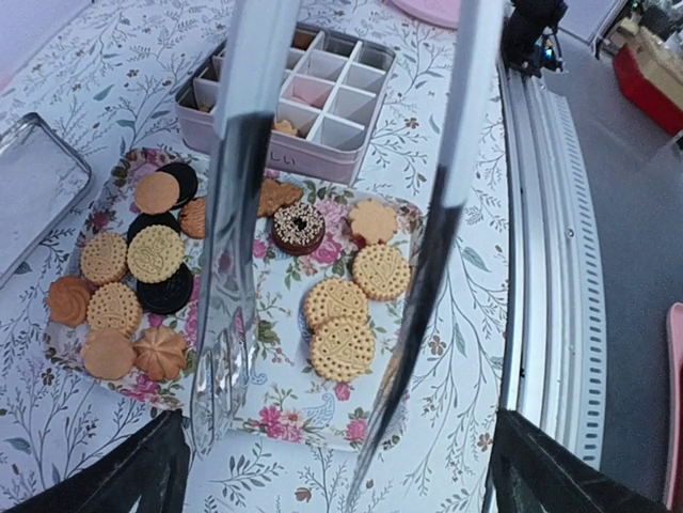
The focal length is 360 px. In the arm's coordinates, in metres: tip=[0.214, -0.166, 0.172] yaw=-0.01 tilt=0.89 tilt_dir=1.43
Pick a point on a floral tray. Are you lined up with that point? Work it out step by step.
Floral tray: pixel (292, 405)
Where the gripper would land if it went straight down: (304, 419)
Gap right in the image ≈ -0.008 m
Gap up in the image ≈ 0.010 m
Image right, in the arm's axes = (cos(yaw), sin(yaw)) = (cos(-0.01), sin(-0.01)) = (1.000, -0.010)
Image up, in the arm's axes = (-sin(yaw), cos(yaw)) = (0.010, 1.000)
Move = gap right × image right + gap up × image up = -0.008 × (1.000, -0.010) + 0.010 × (0.010, 1.000) = (-0.008, 0.010) m
New position = tip + move = (0.214, -0.166) + (-0.008, 0.010) = (0.206, -0.156) m
Distance to move = √((-0.008)² + 0.010²) = 0.013 m
Lined up (within 0.02 m)? 0.013 < 0.02, so yes
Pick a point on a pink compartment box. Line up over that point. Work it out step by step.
Pink compartment box: pixel (337, 74)
Where the gripper would land if it went straight down: (304, 419)
Gap right in the image ≈ 0.020 m
Gap up in the image ≈ 0.321 m
Image right, in the arm's axes = (cos(yaw), sin(yaw)) = (cos(-0.01), sin(-0.01)) = (1.000, -0.010)
Image up, in the arm's axes = (-sin(yaw), cos(yaw)) = (0.010, 1.000)
Move = gap right × image right + gap up × image up = 0.020 × (1.000, -0.010) + 0.321 × (0.010, 1.000) = (0.023, 0.321) m
New position = tip + move = (0.214, -0.166) + (0.023, 0.321) = (0.237, 0.155) m
Distance to move = √(0.023² + 0.321²) = 0.322 m
Lined up before the move (within 0.02 m)? 0.322 ≥ 0.02, so no
